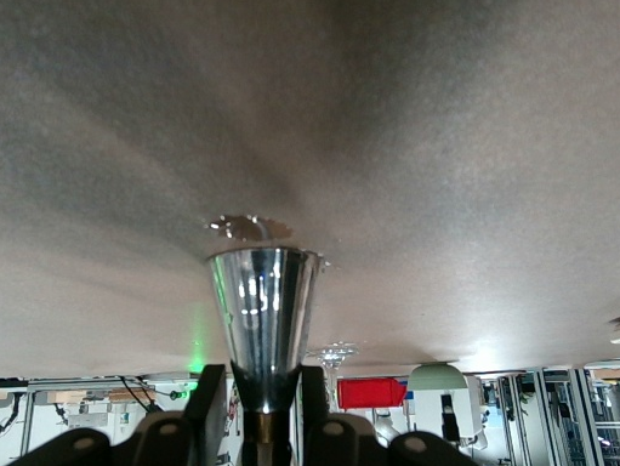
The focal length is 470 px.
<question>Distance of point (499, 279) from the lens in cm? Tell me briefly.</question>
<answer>Measured from the camera, point (499, 279) is 20.6 cm away.</answer>
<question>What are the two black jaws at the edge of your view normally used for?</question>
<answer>They are used for gripping and holding objects.</answer>
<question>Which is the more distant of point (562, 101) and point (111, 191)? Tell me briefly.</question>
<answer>For point (562, 101) versus point (111, 191), the deeper object is point (111, 191).</answer>
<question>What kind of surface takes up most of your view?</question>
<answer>A plain greyish tabletop</answer>
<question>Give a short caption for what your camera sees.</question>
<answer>Shiny cone-shaped metal cup between black fingers</answer>
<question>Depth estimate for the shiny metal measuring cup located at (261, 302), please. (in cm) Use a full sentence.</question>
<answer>From the viewpoint of this photo, the shiny metal measuring cup located at (261, 302) is 14.0 cm away.</answer>
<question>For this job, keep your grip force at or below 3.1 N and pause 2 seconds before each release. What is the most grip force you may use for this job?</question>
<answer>I may use at most 3.1 N of grip force.</answer>
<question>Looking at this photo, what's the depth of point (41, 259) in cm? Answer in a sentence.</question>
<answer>The distance between the camera and point (41, 259) comes out to 14.1 cm.</answer>
